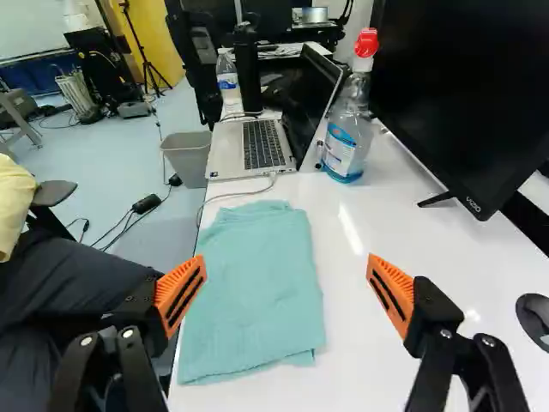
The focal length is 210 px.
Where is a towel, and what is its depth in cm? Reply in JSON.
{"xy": [253, 295], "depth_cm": 29.5}
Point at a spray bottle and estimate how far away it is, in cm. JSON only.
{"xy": [346, 129], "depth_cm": 40.1}
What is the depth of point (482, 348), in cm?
9.5
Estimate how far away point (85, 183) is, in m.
1.815
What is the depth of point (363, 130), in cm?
39.5
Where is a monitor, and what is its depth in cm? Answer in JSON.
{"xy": [480, 94], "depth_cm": 30.8}
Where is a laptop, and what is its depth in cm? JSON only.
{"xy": [250, 149], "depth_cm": 56.5}
